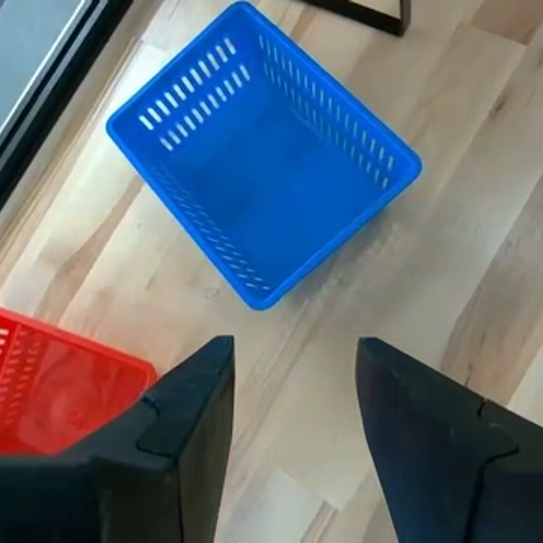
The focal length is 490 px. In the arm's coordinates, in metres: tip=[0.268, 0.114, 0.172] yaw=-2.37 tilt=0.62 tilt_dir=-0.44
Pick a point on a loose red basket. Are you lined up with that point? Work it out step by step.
Loose red basket: at (15, 385)
Spot straight below the gripper: (358, 378)
Offset right in the picture: about -0.235 m
Offset up in the picture: about -0.004 m
Picture right, in the arm's axes = (cos(yaw), sin(yaw)) = (cos(-2.37), sin(-2.37)) = (-0.717, -0.697)
Picture up, in the arm's axes = (-sin(yaw), cos(yaw)) = (0.697, -0.717)
Move = offset right * picture right + offset up * picture up = -0.235 * (-0.717, -0.697) + (-0.004) * (0.697, -0.717) = (0.166, 0.167) m
Target = tip + move = (0.268, 0.114) + (0.166, 0.167) = (0.434, 0.281) m
Length of the move = sqrt(0.166^2 + 0.167^2) = 0.235 m
Lined up (within 0.02 m)? 0.235 >= 0.02, so no
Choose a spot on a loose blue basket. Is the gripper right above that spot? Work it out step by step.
Loose blue basket: at (261, 151)
Spot straight below the gripper: (358, 378)
Offset right in the picture: about -0.056 m
Offset up in the picture: about 0.148 m
Picture right, in the arm's axes = (cos(yaw), sin(yaw)) = (cos(-2.37), sin(-2.37)) = (-0.717, -0.697)
Picture up, in the arm's axes = (-sin(yaw), cos(yaw)) = (0.697, -0.717)
Move = offset right * picture right + offset up * picture up = -0.056 * (-0.717, -0.697) + 0.148 * (0.697, -0.717) = (0.143, -0.067) m
Target = tip + move = (0.268, 0.114) + (0.143, -0.067) = (0.411, 0.047) m
Length of the move = sqrt(0.143^2 + (-0.067)^2) = 0.158 m
Lined up (within 0.02 m)? 0.158 >= 0.02, so no
